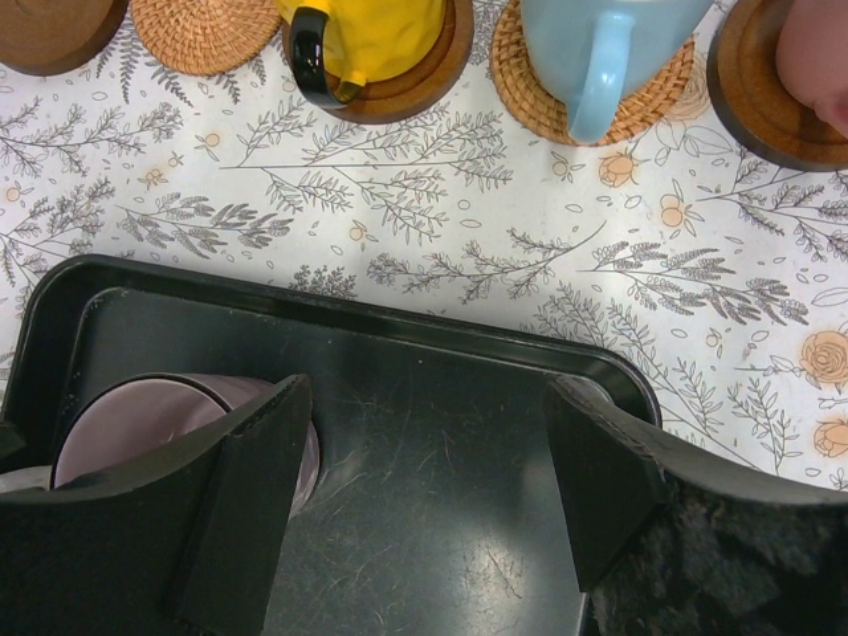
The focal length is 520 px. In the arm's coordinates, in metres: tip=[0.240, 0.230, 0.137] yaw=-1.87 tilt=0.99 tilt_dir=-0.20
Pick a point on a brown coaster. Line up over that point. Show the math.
Brown coaster: pixel (755, 106)
Where the gripper would land: (462, 384)
Error right in the picture: about 0.150 m
Error up in the picture: about 0.141 m
Picture right, in the arm's axes = (cos(yaw), sin(yaw)) = (cos(-1.87), sin(-1.87)) = (-0.295, -0.956)
Picture up, in the arm's axes = (-sin(yaw), cos(yaw)) = (0.956, -0.295)
Move = error right * picture right + error up * picture up = 0.150 * (-0.295, -0.956) + 0.141 * (0.956, -0.295) = (0.091, -0.185) m
Goal = tip + move = (0.240, 0.230) + (0.091, -0.185) = (0.331, 0.045) m
Length of the move = sqrt(0.091^2 + (-0.185)^2) = 0.206 m
Lined up already (within 0.02 m)? 0.206 >= 0.02, so no
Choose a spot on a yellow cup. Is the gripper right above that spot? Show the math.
Yellow cup: pixel (361, 40)
Where the gripper would land: (462, 384)
Error right in the picture: about -0.043 m
Error up in the picture: about 0.162 m
Picture right, in the arm's axes = (cos(yaw), sin(yaw)) = (cos(-1.87), sin(-1.87)) = (-0.295, -0.956)
Picture up, in the arm's axes = (-sin(yaw), cos(yaw)) = (0.956, -0.295)
Move = error right * picture right + error up * picture up = -0.043 * (-0.295, -0.956) + 0.162 * (0.956, -0.295) = (0.168, -0.007) m
Goal = tip + move = (0.240, 0.230) + (0.168, -0.007) = (0.408, 0.223) m
Length of the move = sqrt(0.168^2 + (-0.007)^2) = 0.168 m
Lined up (within 0.02 m)? 0.168 >= 0.02, so no
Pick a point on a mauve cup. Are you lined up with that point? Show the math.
Mauve cup: pixel (146, 411)
Where the gripper would land: (462, 384)
Error right in the picture: about -0.140 m
Error up in the picture: about -0.012 m
Picture right, in the arm's axes = (cos(yaw), sin(yaw)) = (cos(-1.87), sin(-1.87)) = (-0.295, -0.956)
Picture up, in the arm's axes = (-sin(yaw), cos(yaw)) = (0.956, -0.295)
Move = error right * picture right + error up * picture up = -0.140 * (-0.295, -0.956) + (-0.012) * (0.956, -0.295) = (0.030, 0.137) m
Goal = tip + move = (0.240, 0.230) + (0.030, 0.137) = (0.270, 0.367) m
Length of the move = sqrt(0.030^2 + 0.137^2) = 0.140 m
Lined up (within 0.02 m)? 0.140 >= 0.02, so no
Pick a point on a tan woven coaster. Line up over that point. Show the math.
Tan woven coaster: pixel (210, 36)
Where the gripper would land: (462, 384)
Error right in the picture: about -0.148 m
Error up in the picture: about 0.205 m
Picture right, in the arm's axes = (cos(yaw), sin(yaw)) = (cos(-1.87), sin(-1.87)) = (-0.295, -0.956)
Picture up, in the arm's axes = (-sin(yaw), cos(yaw)) = (0.956, -0.295)
Move = error right * picture right + error up * picture up = -0.148 * (-0.295, -0.956) + 0.205 * (0.956, -0.295) = (0.240, 0.081) m
Goal = tip + move = (0.240, 0.230) + (0.240, 0.081) = (0.480, 0.311) m
Length of the move = sqrt(0.240^2 + 0.081^2) = 0.253 m
Lined up already (within 0.02 m)? 0.253 >= 0.02, so no
